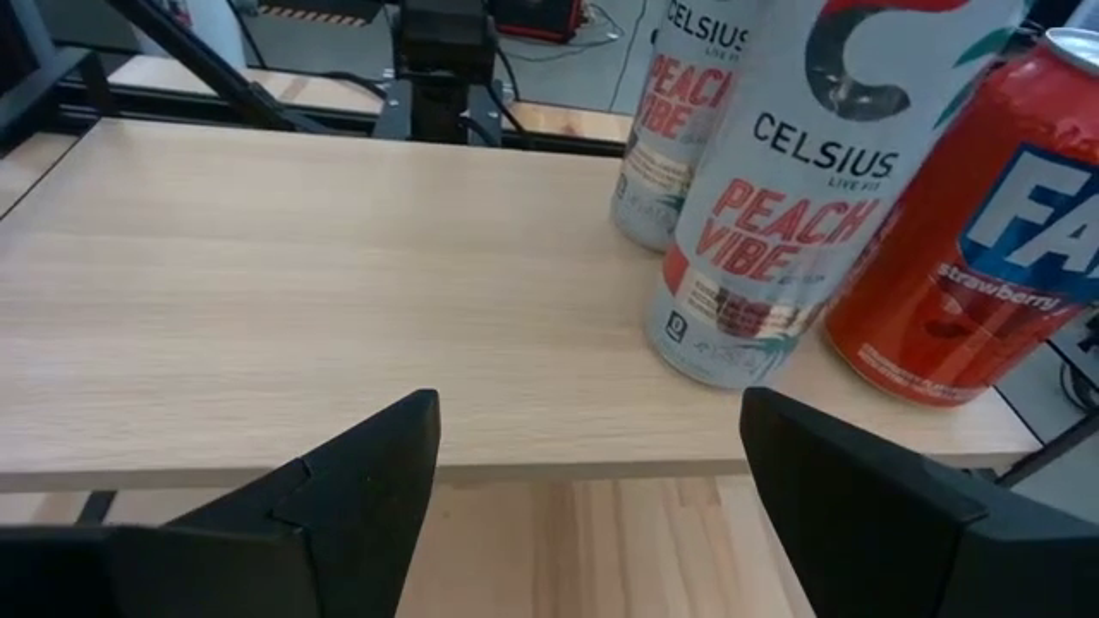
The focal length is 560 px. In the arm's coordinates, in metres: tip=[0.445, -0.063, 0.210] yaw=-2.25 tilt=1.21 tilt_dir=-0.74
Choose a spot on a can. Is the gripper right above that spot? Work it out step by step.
Can: pixel (861, 69)
Where the gripper would land: (546, 555)
Gap right in the picture ~ 0.052 m
Gap up in the picture ~ 0.058 m
Picture right, in the arm's axes = (cos(yaw), sin(yaw)) = (cos(-2.25), sin(-2.25)) = (-0.628, -0.778)
Picture up, in the arm's axes = (-sin(yaw), cos(yaw)) = (0.778, -0.628)
Move = gap right * picture right + gap up * picture up = 0.052 * (-0.628, -0.778) + 0.058 * (0.778, -0.628) = (0.012, -0.077) m
Goal = tip + move = (0.445, -0.063) + (0.012, -0.077) = (0.457, -0.140) m
Length of the move = sqrt(0.012**2 + (-0.077)**2) = 0.078 m
Lined up (within 0.02 m)? 0.078 >= 0.02, so no
